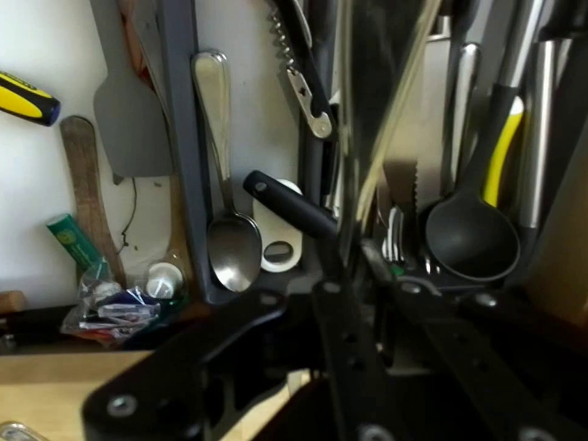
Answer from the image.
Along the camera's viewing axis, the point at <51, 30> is 329 millimetres out.
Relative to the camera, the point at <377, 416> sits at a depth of 74 millimetres.
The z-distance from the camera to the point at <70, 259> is 439 millimetres.
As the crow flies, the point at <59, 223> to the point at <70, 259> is 56 millimetres.
